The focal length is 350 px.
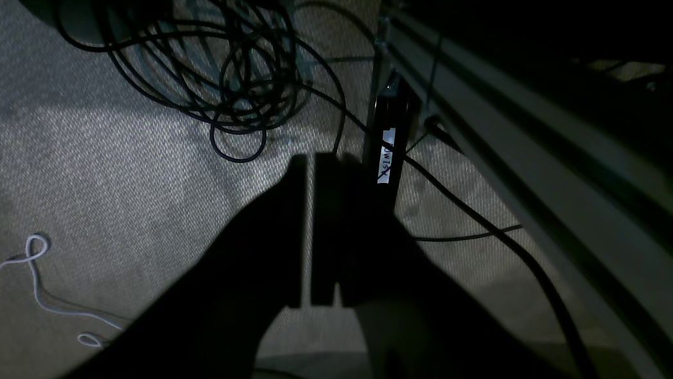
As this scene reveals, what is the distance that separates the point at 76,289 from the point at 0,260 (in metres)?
0.156

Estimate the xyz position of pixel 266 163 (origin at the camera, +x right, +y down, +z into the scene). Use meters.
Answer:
(-0.122, -0.044, 0.607)

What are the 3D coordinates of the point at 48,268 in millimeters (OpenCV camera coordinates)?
(-611, 167, 715)

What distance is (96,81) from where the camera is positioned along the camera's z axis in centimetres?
53.4

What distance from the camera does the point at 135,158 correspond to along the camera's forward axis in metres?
0.598

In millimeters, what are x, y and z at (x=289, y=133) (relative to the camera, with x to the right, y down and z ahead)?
(-78, -92, 584)

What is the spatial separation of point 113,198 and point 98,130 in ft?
0.427

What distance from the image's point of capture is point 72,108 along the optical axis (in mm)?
552

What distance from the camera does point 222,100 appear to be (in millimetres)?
550

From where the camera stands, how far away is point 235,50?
1.678 ft

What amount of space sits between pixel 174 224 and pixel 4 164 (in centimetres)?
30.2

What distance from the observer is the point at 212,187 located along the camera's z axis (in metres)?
0.628

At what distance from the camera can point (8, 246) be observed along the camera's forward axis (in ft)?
2.249

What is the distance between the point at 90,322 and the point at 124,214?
33.3 centimetres

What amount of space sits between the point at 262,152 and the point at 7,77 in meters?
0.402

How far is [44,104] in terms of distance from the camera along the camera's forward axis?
0.549 m

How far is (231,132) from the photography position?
0.578m

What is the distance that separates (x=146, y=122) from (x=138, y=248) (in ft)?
0.895
